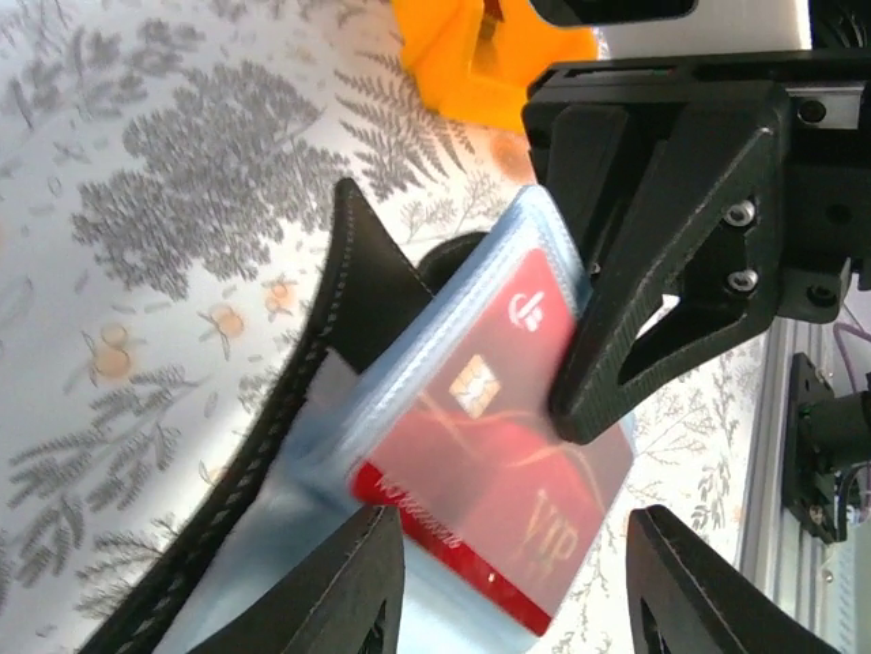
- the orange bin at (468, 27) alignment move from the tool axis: left: 0.03 m, up: 0.08 m
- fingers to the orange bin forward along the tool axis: 0.32 m
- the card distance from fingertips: 0.02 m
